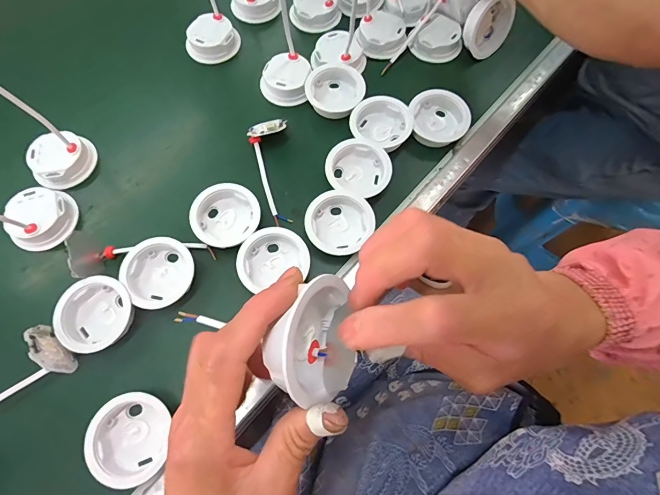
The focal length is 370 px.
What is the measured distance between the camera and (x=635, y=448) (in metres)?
0.240

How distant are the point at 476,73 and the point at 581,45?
0.176m

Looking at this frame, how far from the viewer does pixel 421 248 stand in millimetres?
162

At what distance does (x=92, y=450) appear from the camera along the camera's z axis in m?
0.306

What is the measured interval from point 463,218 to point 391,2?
517mm

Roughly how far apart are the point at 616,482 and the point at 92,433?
38.6 cm

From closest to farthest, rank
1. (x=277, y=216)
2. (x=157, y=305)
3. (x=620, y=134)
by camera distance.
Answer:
(x=157, y=305), (x=277, y=216), (x=620, y=134)

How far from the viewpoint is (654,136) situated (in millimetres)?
581

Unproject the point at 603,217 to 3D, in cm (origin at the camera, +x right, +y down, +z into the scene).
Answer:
(60.6, -6.6, 83.8)

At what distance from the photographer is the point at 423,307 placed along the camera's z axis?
15.4 cm

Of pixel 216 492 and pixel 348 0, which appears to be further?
pixel 348 0

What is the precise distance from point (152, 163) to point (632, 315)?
0.478 metres

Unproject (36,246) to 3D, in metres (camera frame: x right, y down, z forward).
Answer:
(-0.322, -0.002, 0.389)

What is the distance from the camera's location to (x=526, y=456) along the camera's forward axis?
0.286 m

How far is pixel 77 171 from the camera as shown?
413 mm

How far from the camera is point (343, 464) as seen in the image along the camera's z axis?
411 mm

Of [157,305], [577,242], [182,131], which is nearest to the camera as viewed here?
[157,305]

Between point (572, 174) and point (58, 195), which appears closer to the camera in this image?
point (58, 195)

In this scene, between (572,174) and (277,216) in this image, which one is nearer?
(277,216)

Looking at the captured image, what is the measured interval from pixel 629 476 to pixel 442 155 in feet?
1.119

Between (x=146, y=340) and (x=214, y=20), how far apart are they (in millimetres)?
415

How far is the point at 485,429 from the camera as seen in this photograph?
392 mm

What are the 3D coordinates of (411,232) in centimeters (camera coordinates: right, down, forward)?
(3.6, -0.7, 16.6)
